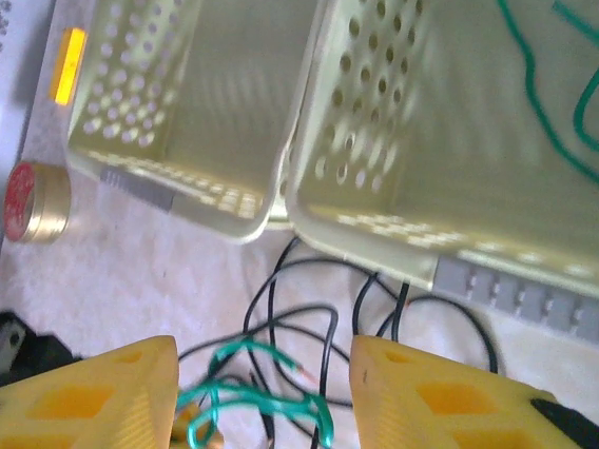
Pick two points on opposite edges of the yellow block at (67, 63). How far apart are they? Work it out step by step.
True span: about 9.4 cm
Endpoints: (58, 104), (76, 27)
Span in the image = sqrt((76 - 58)^2 + (104 - 27)^2) = 79 px
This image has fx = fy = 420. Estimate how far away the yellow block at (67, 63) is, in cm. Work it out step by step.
Distance from the camera = focal length * true span / span in the image = 420 * 9.4 / 79 = 50.0 cm
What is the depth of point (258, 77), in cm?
29.8
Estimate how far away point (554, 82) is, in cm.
18.0
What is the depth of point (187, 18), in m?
0.348
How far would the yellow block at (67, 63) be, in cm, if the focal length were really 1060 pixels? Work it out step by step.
Distance from the camera = focal length * true span / span in the image = 1060 * 9.4 / 79 = 126.1 cm
